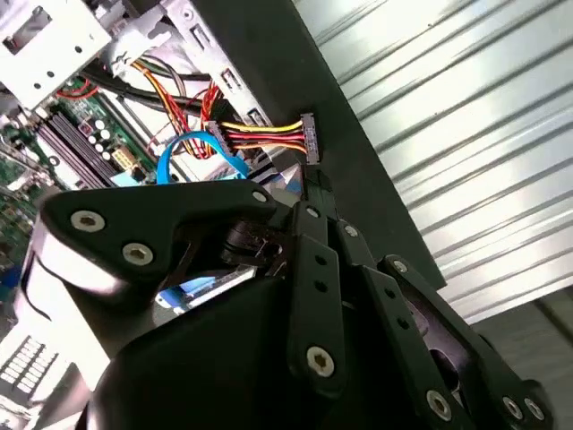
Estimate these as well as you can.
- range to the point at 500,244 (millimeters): 416
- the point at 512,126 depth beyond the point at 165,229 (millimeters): 265
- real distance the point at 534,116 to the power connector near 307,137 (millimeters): 298
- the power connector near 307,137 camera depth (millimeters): 167
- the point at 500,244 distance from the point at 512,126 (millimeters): 143
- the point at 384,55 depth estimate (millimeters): 316
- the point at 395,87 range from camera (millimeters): 329
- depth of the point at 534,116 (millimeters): 342
